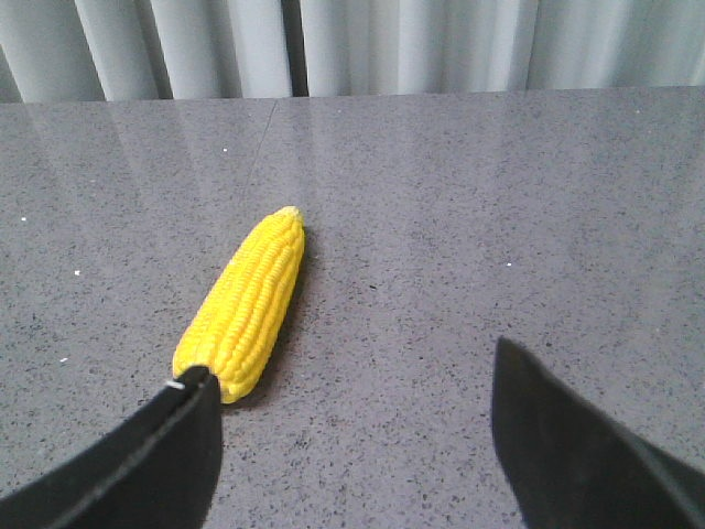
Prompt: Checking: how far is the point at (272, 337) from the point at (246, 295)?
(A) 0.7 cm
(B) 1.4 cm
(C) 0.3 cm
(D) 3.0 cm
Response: D

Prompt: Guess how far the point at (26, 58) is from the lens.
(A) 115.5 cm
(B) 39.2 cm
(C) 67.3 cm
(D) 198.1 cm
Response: C

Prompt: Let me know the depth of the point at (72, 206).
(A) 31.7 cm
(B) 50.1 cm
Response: B

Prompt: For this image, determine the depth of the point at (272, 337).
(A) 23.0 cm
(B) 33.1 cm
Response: B

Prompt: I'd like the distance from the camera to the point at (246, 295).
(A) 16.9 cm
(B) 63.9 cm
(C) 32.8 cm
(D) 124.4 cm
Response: C

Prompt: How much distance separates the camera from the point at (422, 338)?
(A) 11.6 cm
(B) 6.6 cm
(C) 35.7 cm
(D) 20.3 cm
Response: C

